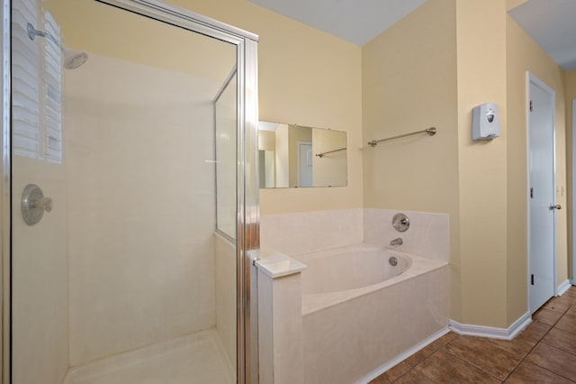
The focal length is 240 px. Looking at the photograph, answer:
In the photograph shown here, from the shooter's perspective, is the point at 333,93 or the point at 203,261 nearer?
the point at 203,261

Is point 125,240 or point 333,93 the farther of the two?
point 333,93

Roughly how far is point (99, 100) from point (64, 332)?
1350 millimetres

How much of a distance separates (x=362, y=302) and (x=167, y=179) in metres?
1.49

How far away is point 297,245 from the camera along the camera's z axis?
212cm

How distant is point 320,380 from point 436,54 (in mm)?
2386

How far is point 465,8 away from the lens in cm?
173

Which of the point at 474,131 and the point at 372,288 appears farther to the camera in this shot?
the point at 474,131

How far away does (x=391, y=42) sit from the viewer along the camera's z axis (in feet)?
7.30

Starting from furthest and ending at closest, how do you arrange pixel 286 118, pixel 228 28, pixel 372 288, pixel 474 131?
pixel 286 118 > pixel 474 131 > pixel 372 288 > pixel 228 28

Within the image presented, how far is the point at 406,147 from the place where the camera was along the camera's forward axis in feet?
6.97

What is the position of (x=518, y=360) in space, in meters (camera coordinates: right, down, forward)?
(1.43, 1.04, 1.46)

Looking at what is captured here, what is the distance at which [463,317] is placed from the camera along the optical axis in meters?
1.74

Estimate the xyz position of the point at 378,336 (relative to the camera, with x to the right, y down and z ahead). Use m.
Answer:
(0.53, 0.85, 1.38)

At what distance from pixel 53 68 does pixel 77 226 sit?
871 mm

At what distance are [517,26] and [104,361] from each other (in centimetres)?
365

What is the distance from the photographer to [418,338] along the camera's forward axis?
160 centimetres

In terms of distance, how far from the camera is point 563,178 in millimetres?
2428

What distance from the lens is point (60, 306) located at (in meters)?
1.28

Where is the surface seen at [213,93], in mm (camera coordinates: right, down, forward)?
(-522, -692, 1655)

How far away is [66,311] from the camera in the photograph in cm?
134

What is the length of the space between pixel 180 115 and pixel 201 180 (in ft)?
1.59

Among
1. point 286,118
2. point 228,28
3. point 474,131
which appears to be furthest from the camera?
point 286,118
